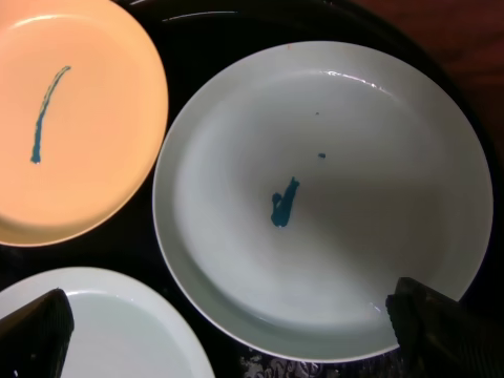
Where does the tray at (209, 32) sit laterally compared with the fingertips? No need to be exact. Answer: 0.01 m to the left
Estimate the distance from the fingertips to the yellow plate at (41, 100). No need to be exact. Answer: Approx. 0.23 m
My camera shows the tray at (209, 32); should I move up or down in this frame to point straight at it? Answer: Up
